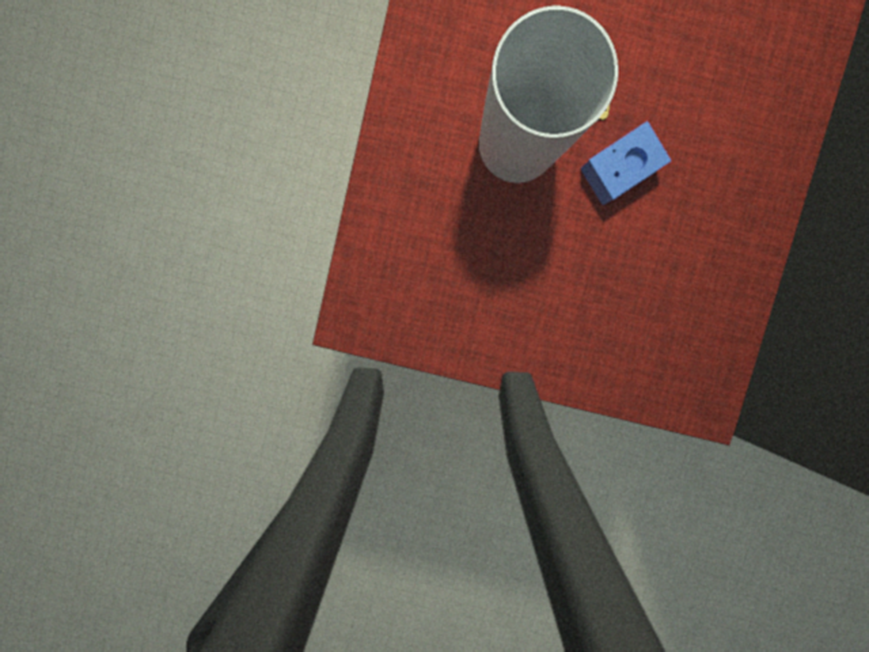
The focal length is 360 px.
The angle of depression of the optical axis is 86 degrees.
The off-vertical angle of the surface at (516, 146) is 2 degrees.
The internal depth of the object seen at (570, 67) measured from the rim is 13.6 centimeters.
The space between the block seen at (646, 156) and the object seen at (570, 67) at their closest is 3.4 centimeters.
